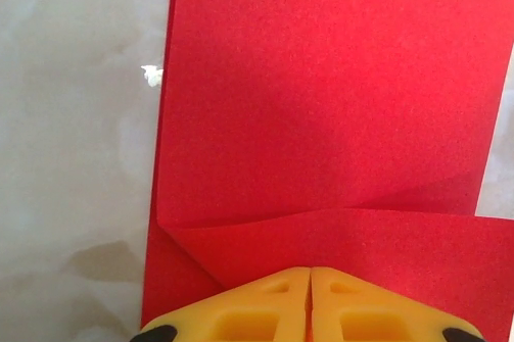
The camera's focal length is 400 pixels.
**How far in front of the end effector tip, along its axis, is the red paper near (x=344, y=74)? Roughly is fine.**
16 mm

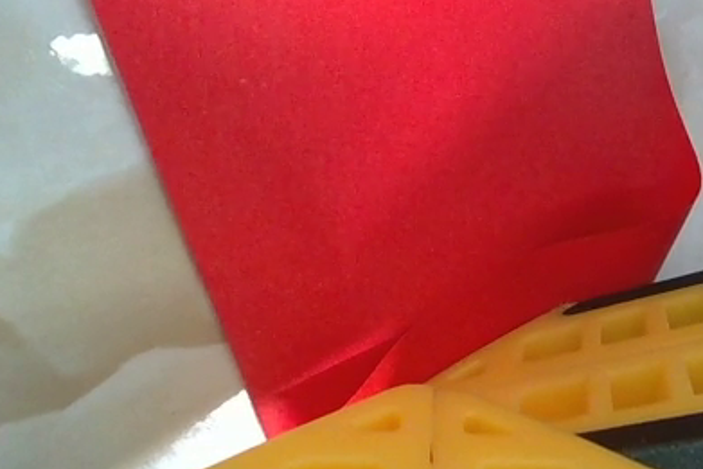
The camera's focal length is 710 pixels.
**How far in front of the end effector tip, along its axis, is the paper plane near (x=405, y=51)?
A: 33 mm B: 88 mm C: 54 mm D: 20 mm**
A: 33 mm

